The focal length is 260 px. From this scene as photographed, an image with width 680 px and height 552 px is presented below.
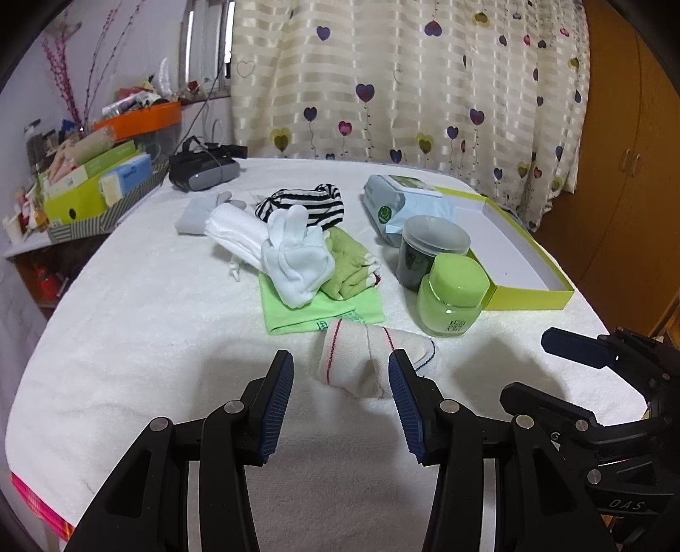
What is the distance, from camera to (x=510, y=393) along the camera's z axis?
103 millimetres

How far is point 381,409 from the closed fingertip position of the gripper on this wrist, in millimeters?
67

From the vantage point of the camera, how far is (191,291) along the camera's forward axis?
0.768ft

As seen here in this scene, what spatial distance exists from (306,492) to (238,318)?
0.498 feet

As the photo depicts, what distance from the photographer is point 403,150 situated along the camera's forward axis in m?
0.745

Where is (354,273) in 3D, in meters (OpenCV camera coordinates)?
(0.013, -0.013, 0.231)

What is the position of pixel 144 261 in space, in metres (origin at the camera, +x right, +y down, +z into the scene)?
(-0.247, -0.034, 0.264)

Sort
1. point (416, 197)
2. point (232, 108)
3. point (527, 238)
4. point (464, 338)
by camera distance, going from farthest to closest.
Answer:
1. point (232, 108)
2. point (527, 238)
3. point (416, 197)
4. point (464, 338)

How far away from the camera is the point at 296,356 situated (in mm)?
194

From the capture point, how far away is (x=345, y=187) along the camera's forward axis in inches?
18.19

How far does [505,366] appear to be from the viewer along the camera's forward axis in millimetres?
195

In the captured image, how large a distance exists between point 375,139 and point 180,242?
69.3 cm

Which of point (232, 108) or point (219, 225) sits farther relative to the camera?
point (232, 108)

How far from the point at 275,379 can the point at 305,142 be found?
76.0 cm

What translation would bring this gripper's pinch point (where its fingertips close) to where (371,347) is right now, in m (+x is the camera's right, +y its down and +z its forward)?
(0.020, 0.001, 0.024)

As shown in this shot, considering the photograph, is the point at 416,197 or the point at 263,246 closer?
the point at 263,246

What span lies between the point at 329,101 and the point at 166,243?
627mm

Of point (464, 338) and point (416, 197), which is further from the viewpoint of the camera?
point (416, 197)

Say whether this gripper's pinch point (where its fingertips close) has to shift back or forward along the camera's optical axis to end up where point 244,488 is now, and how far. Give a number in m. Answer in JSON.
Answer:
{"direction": "back", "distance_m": 0.080}

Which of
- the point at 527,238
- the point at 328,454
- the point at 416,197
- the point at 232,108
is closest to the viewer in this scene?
the point at 328,454

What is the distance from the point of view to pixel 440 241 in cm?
23.0

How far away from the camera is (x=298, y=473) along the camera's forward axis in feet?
0.421

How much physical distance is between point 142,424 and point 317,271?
181mm

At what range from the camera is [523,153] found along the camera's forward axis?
761 millimetres

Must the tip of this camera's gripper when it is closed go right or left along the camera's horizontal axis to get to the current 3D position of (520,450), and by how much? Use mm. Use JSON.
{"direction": "right", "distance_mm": 53}

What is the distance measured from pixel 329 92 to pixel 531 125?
795 mm

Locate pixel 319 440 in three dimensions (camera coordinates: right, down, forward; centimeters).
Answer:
(-1.2, 9.7, 14.6)
